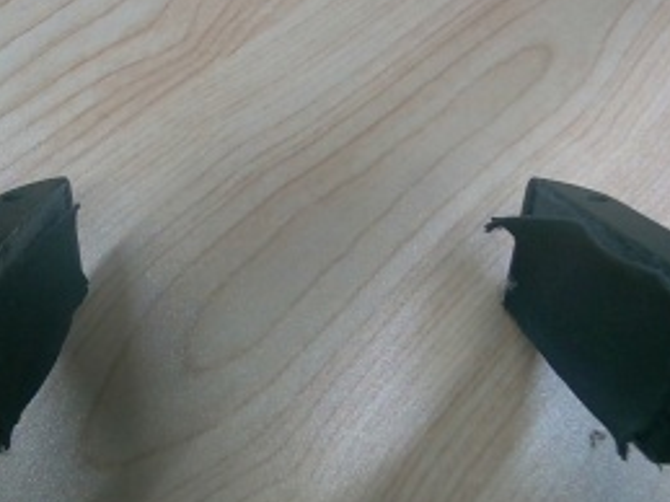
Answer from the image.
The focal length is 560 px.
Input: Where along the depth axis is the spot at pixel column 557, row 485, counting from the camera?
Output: 9.6 cm
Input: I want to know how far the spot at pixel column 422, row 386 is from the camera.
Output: 9.9 cm
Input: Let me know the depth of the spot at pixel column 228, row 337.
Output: 9.7 cm
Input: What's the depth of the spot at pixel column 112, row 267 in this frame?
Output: 9.8 cm
